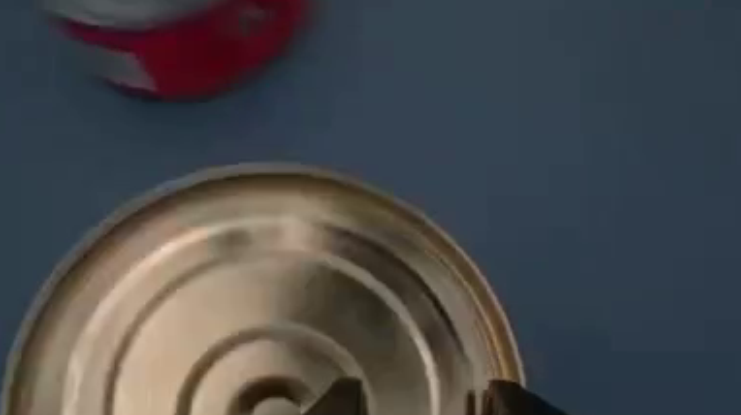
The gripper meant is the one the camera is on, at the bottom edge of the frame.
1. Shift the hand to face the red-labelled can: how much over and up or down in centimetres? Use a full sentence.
Move 6.4 centimeters to the left and 6.8 centimeters up to align with the red-labelled can.
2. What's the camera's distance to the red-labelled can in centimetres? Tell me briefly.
Maybe 15.9 centimeters.
